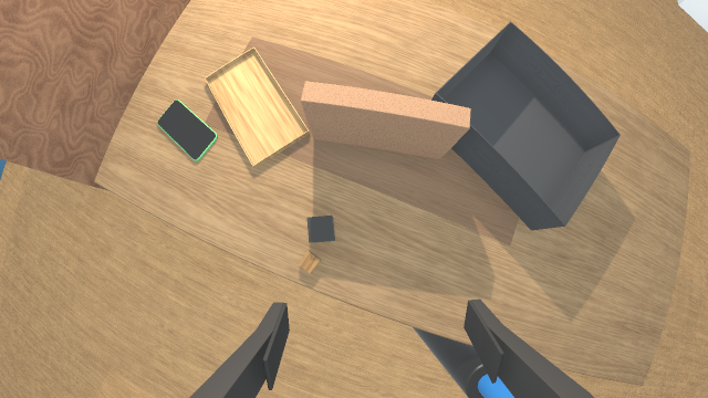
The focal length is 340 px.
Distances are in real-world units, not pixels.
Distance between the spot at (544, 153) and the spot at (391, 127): 14 in
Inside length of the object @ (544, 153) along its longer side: 12 in
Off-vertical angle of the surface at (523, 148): 90°
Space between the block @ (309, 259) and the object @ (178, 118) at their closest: 11 in
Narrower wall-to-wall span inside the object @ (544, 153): 9 in
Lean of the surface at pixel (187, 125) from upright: 90°
